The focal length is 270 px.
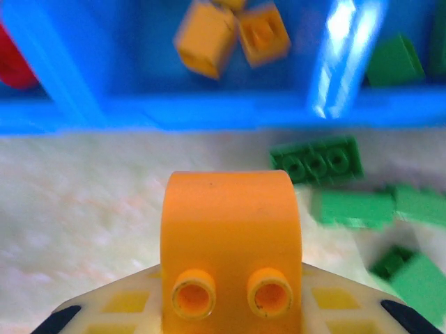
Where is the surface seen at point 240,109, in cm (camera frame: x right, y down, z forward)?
(0.9, -3.6, 16.9)

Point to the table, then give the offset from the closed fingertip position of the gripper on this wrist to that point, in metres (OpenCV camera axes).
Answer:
(91, 209), offset (-0.113, -0.002, 0.132)

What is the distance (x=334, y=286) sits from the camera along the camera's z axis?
7.0cm

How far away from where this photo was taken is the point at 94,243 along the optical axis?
0.22 metres

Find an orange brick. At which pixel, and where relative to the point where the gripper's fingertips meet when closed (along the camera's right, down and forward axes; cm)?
(230, 223), offset (-0.1, -2.4, -3.2)

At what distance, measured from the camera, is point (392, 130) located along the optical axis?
216 mm

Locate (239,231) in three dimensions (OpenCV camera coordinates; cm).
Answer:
(0.3, 1.4, 6.1)

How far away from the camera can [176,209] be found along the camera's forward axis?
62 mm

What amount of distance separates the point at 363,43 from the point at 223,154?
0.13 meters

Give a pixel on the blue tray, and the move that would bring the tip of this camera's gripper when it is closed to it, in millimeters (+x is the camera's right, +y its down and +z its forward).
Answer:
(208,115), offset (-12, -70, 80)

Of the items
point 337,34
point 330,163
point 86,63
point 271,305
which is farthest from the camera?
point 330,163

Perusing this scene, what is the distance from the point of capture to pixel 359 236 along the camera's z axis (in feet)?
0.69

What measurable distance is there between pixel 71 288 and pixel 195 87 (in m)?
0.20

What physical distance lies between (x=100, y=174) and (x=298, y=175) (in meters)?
0.16

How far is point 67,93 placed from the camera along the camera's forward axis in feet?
0.52

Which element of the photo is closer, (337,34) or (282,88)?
(337,34)

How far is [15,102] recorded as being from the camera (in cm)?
18.8

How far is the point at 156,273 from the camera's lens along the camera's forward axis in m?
0.08

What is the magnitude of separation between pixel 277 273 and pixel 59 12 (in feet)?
0.51

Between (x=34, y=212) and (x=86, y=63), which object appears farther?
(x=34, y=212)
